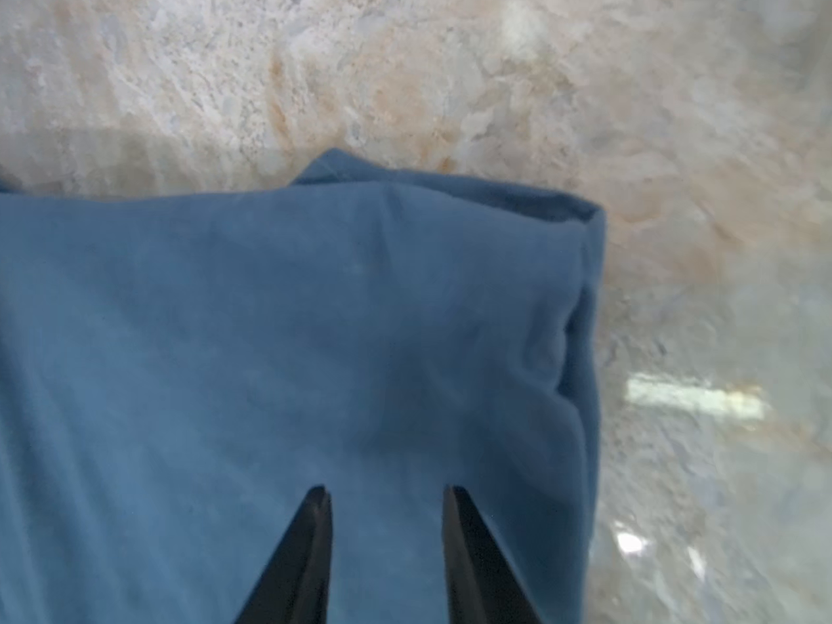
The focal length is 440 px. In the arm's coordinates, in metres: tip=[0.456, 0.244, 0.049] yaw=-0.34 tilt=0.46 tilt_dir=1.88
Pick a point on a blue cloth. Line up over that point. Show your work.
Blue cloth: at (235, 342)
Where the gripper would land: (429, 447)
Error right in the picture ≈ -0.060 m
Error up in the picture ≈ 0.022 m
Picture right, in the arm's axes = (cos(yaw), sin(yaw)) = (cos(-0.34), sin(-0.34)) = (0.943, -0.333)
Picture up, in the arm's axes = (-sin(yaw), cos(yaw)) = (0.333, 0.943)
Move = error right * picture right + error up * picture up = -0.060 * (0.943, -0.333) + 0.022 * (0.333, 0.943) = (-0.049, 0.041) m
Goal = tip + move = (0.456, 0.244) + (-0.049, 0.041) = (0.407, 0.285) m
Distance to move = sqrt((-0.049)^2 + 0.041^2) = 0.064 m
Lined up before moving (within 0.02 m)? 0.064 >= 0.02, so no
